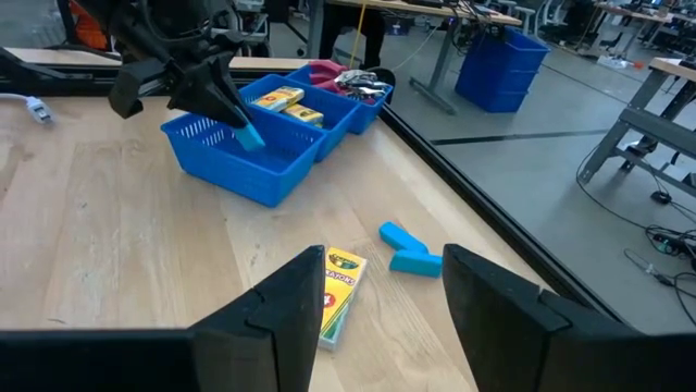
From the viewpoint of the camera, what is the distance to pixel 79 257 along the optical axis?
0.30 m

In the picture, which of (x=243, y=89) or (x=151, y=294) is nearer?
(x=151, y=294)

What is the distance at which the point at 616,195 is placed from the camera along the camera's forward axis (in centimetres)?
237.7

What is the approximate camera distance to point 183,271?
1.000 feet

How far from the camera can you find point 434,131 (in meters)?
2.66

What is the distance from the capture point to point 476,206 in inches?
17.81

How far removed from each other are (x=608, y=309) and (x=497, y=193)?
6.294 ft

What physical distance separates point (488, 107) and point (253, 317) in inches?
135.78

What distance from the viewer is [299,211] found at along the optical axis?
39.5cm

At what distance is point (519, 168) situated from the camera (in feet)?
8.02

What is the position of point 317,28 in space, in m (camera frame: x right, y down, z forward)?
(-0.243, -1.241, 2.571)

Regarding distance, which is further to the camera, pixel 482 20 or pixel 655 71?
pixel 482 20

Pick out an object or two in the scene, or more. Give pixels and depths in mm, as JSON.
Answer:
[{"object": "tray wall", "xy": [235, 169], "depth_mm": 364}]

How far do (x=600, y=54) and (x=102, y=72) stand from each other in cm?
675.5

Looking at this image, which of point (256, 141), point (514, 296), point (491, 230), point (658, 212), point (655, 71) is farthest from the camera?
point (658, 212)

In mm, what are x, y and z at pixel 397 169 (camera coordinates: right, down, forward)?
(68, -40, 504)

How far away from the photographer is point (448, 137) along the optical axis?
8.588 ft

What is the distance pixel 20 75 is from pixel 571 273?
72.4cm
